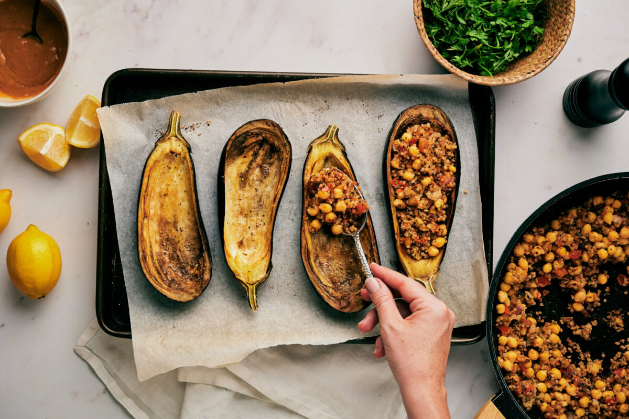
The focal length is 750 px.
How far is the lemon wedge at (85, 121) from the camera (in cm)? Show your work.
Endpoints: (87, 95), (86, 148)
Real size ~ 6.0 cm
Size in the image = sqrt((87 - 86)**2 + (148 - 95)**2) = 53 px
Depth = focal length * real size / size in the image = 750 * 6.0 / 53 = 84.9 cm
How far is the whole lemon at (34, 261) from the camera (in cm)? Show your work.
Endpoints: (33, 224), (33, 298)
Real size ~ 8.1 cm
Size in the image = 298 - 224 = 74 px
Depth = focal length * real size / size in the image = 750 * 8.1 / 74 = 82.1 cm
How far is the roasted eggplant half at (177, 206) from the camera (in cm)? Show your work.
Endpoints: (171, 112), (203, 290)
Real size ~ 19.9 cm
Size in the image = sqrt((203 - 171)**2 + (290 - 112)**2) = 181 px
Depth = focal length * real size / size in the image = 750 * 19.9 / 181 = 82.5 cm
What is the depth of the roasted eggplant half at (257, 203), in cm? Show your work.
Endpoints: (283, 131), (251, 308)
Real size ~ 20.0 cm
Size in the image = sqrt((283 - 251)**2 + (308 - 131)**2) = 180 px
Depth = focal length * real size / size in the image = 750 * 20.0 / 180 = 83.3 cm
